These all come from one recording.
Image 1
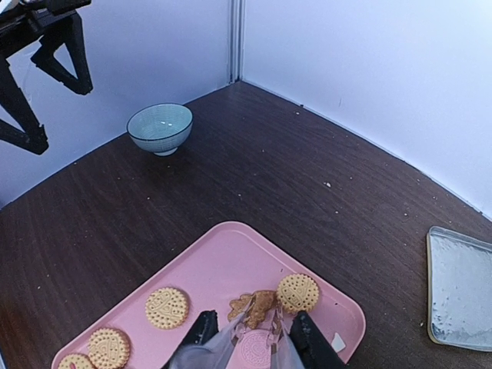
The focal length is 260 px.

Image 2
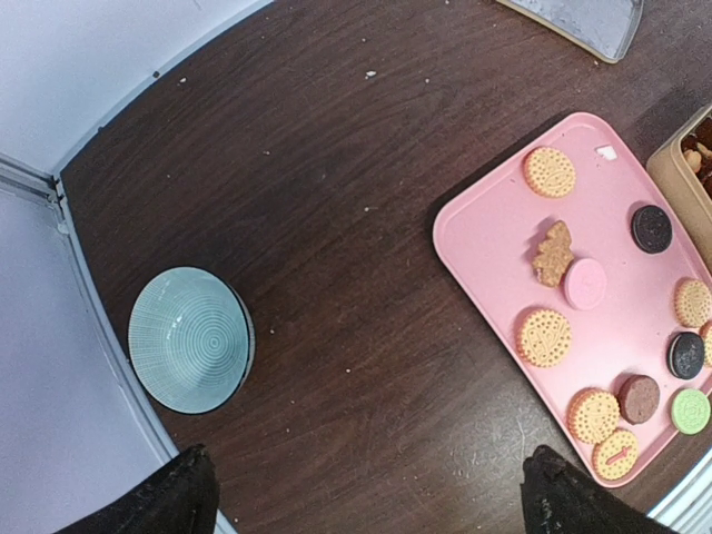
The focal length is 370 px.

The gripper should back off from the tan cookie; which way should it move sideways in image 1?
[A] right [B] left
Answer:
A
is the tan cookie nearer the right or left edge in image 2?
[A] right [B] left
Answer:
A
